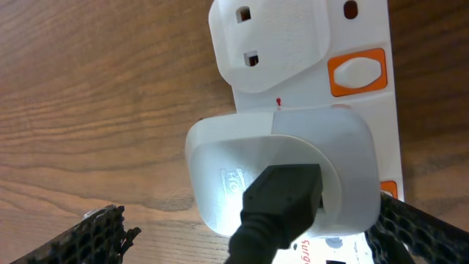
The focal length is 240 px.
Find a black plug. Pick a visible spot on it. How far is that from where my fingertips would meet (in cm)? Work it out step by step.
Where the fingertips would meet: pixel (231, 218), depth ~ 9.5 cm
Black plug: pixel (282, 195), depth ~ 5.3 cm
Ahead = object depth - fingertip depth = 5.3 - 9.5 = -4.2 cm
Right of the fingertips ~ 1.1 cm
Down from the fingertips ~ -2.1 cm
Straight-line distance = sqrt(ahead**2 + right**2 + down**2) = sqrt((-4.2)**2 + 1.1**2 + (-2.1)**2) = 4.8 cm
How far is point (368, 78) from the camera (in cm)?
8.9
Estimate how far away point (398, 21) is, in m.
0.10
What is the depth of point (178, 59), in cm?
14.9
